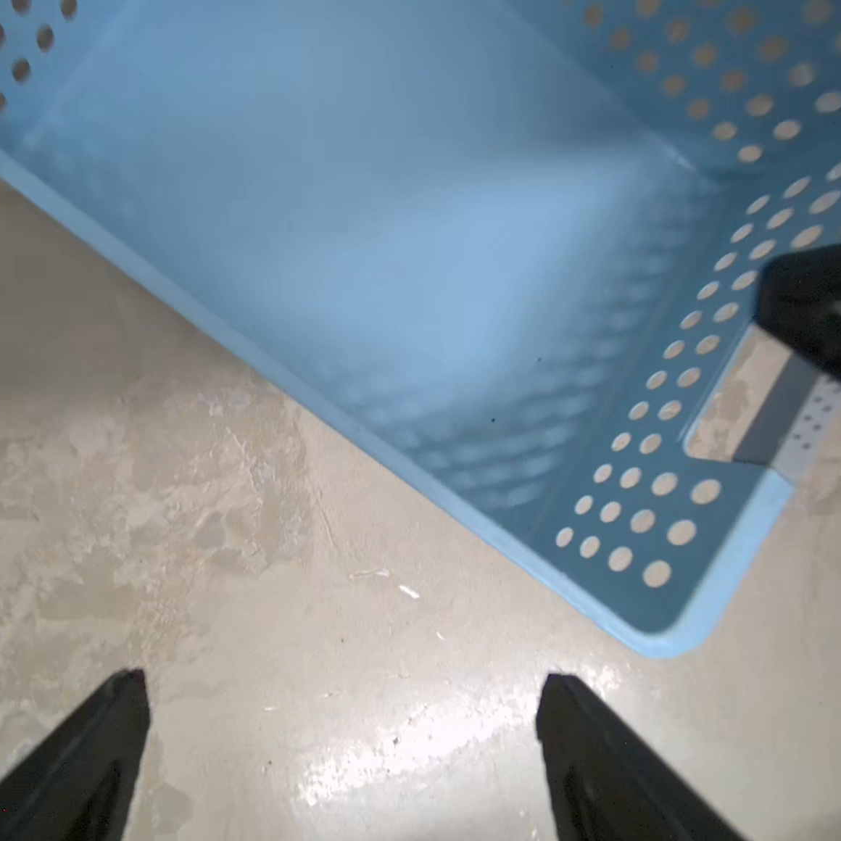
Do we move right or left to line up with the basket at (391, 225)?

Right

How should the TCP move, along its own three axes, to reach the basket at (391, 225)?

Right: 0.7 in, up: 2.5 in, forward: 6.4 in

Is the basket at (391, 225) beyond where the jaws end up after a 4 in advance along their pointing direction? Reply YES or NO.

YES

